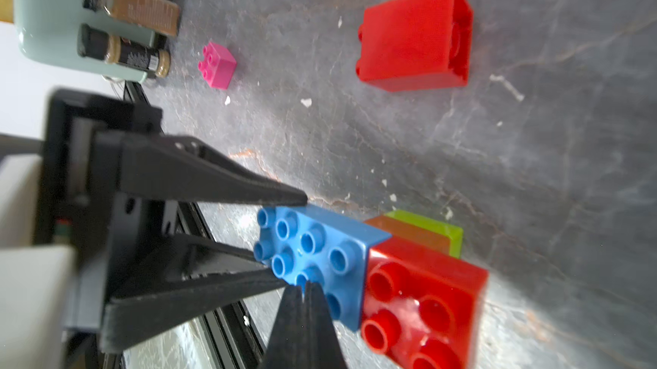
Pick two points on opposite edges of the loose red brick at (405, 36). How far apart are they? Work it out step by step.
Real size ≈ 4.8 cm
Endpoints: (359, 40), (472, 32)
Apparent size = √((472 − 359)² + (40 − 32)²) = 113 px
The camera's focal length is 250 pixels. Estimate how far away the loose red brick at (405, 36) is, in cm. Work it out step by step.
Distance from the camera = focal length × real size ÷ apparent size = 250 × 4.8 ÷ 113 = 10.6 cm
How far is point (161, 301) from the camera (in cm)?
9.6
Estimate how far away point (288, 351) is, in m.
0.063
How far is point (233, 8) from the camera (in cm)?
26.4
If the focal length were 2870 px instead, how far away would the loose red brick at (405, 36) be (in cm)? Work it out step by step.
Distance from the camera = focal length × real size ÷ apparent size = 2870 × 4.8 ÷ 113 = 121.9 cm
